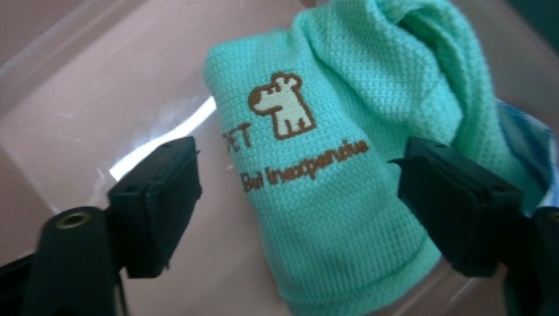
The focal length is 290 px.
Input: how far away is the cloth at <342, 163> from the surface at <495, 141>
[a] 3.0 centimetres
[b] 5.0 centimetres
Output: b
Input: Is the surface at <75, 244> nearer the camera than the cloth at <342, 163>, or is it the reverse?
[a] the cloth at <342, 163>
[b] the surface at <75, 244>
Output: b
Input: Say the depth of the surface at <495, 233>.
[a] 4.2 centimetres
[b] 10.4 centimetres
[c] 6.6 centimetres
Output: c
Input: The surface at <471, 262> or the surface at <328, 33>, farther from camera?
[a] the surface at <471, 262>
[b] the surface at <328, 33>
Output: b
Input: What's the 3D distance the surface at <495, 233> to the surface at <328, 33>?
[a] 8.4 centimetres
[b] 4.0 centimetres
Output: a
